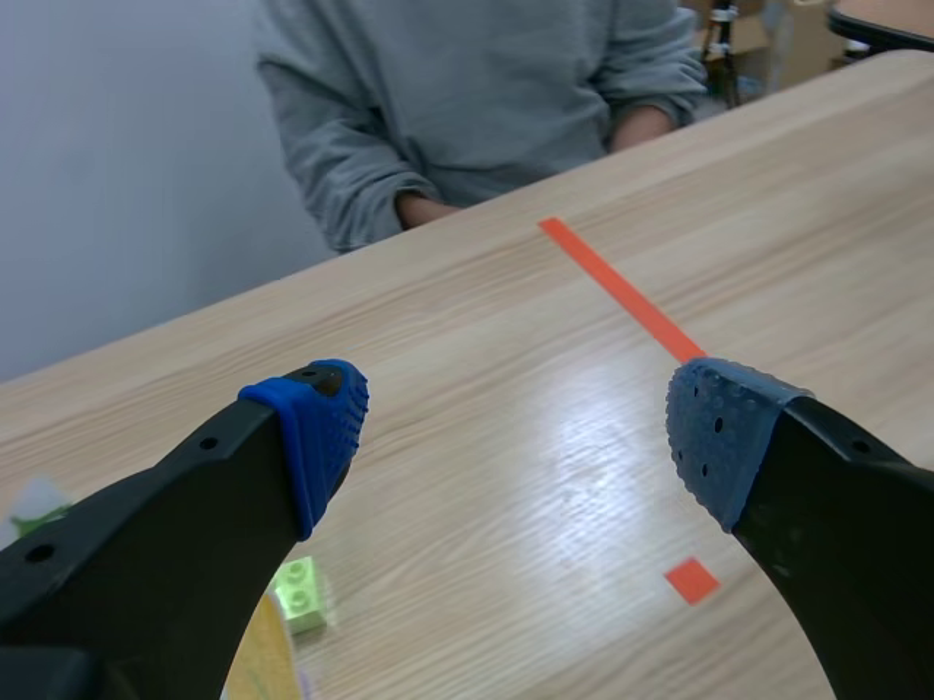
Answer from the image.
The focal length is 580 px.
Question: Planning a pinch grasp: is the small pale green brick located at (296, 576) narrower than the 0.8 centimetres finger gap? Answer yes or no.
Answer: No

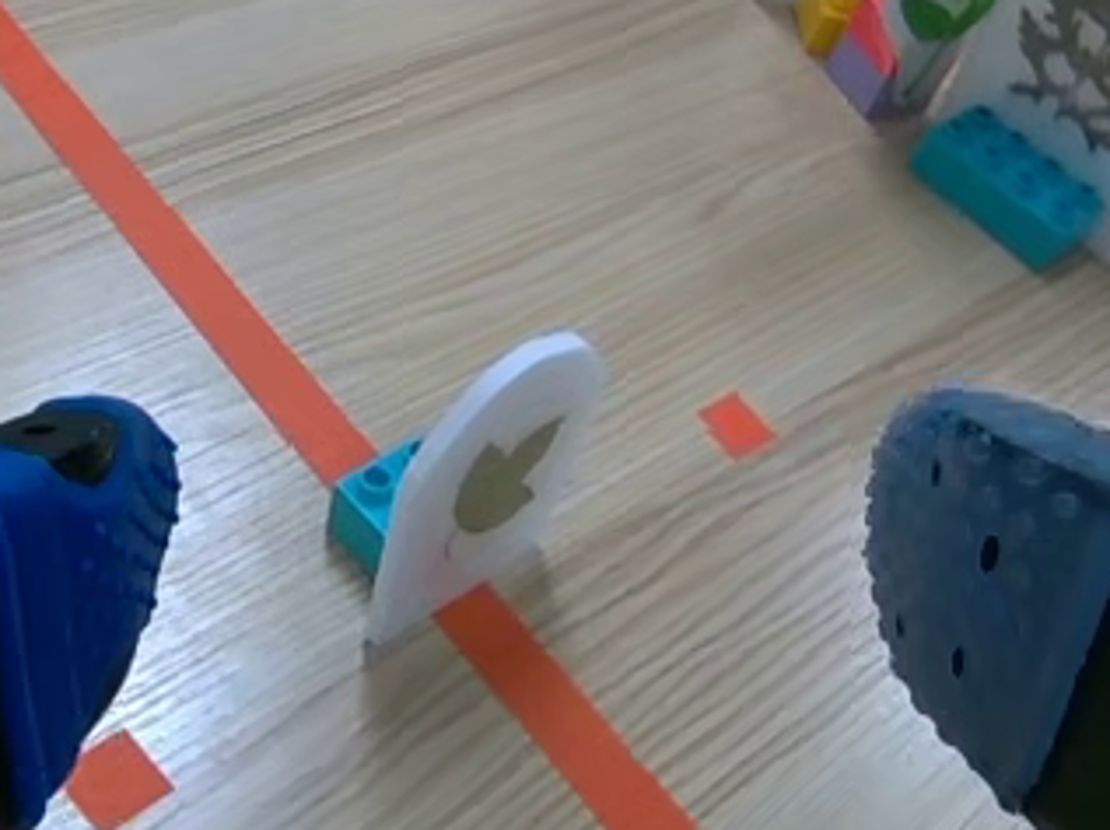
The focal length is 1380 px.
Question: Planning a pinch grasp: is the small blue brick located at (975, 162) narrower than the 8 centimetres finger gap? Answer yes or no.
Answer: Yes

